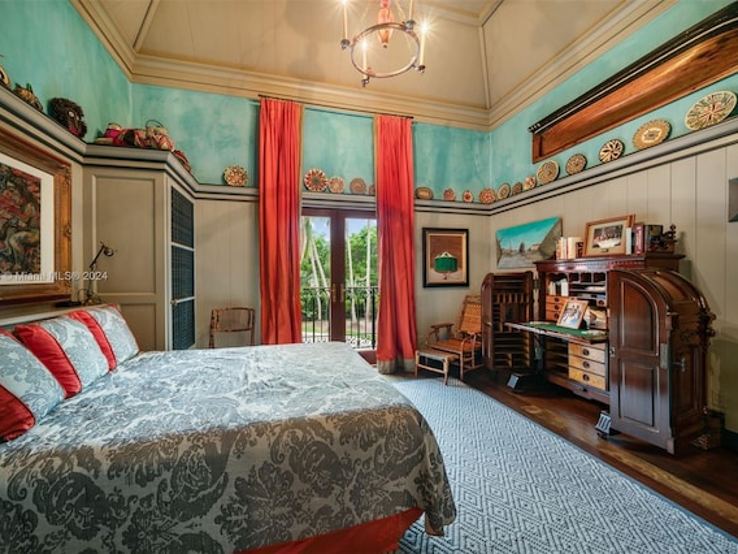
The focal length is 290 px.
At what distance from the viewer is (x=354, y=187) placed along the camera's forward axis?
4.11m

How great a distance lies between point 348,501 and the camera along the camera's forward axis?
1219 millimetres

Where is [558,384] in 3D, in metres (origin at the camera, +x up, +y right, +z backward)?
(-1.17, 2.04, -3.29)

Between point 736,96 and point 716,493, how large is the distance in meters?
2.73

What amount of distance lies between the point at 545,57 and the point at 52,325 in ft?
17.5

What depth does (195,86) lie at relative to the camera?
11.4 ft

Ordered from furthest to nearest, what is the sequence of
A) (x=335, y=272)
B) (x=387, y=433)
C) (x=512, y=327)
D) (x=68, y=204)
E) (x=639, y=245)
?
(x=335, y=272), (x=512, y=327), (x=639, y=245), (x=68, y=204), (x=387, y=433)

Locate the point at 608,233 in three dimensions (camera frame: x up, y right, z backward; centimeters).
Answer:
(43, 235, -300)

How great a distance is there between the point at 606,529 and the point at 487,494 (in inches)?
22.0

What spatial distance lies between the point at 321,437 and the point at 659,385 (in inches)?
94.3

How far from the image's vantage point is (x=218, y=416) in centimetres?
124

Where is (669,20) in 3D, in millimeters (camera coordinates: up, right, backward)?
(2236, 2605, -2675)

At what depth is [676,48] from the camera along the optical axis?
8.43 ft

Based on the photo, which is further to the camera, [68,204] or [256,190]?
[256,190]

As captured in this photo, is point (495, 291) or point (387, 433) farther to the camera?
point (495, 291)

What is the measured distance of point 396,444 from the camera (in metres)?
1.30

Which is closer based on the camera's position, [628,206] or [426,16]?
[628,206]

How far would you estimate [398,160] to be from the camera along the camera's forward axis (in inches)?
166

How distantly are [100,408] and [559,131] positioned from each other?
4.81 m

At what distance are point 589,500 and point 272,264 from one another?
3.45m

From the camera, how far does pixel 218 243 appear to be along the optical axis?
3577mm

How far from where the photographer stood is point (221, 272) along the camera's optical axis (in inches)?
141

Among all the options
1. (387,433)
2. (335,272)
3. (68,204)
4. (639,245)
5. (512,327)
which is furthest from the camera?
(335,272)
